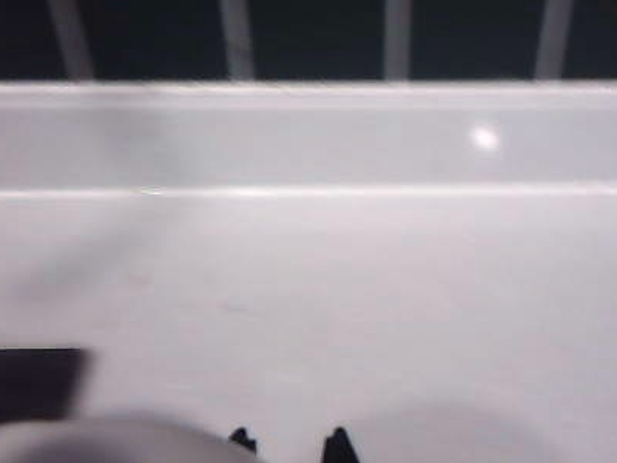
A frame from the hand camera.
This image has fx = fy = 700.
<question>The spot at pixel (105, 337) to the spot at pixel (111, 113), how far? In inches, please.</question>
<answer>I'd say 4.4 inches.</answer>
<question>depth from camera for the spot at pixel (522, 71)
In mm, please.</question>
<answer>It's about 346 millimeters away.</answer>
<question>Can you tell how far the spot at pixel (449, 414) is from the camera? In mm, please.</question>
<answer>Around 266 millimeters.</answer>
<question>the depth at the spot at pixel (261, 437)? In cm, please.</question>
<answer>Somewhere near 26.1 centimeters.</answer>
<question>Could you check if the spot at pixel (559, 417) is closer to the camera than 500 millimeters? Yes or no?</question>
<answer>yes</answer>
